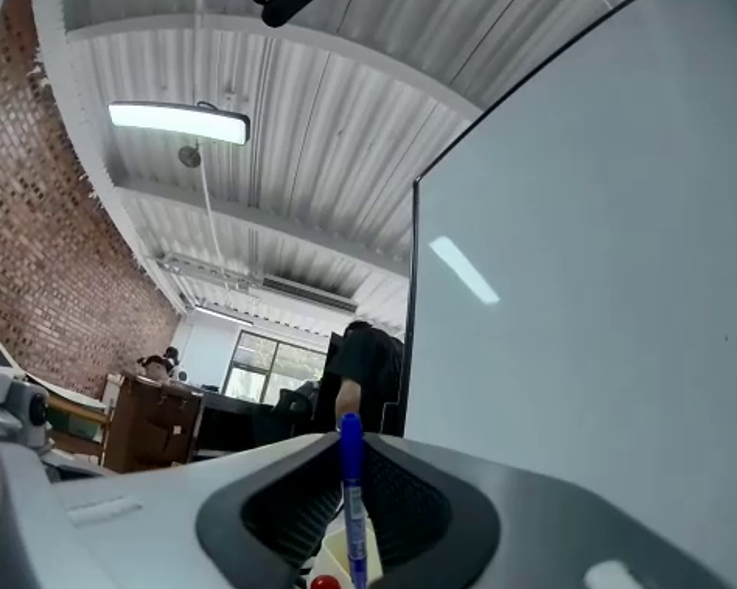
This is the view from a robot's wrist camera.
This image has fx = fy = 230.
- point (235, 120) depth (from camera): 1.1m
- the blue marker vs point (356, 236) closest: The blue marker
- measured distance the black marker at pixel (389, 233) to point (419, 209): No black marker in this image
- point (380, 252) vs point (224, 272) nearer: Point (380, 252)
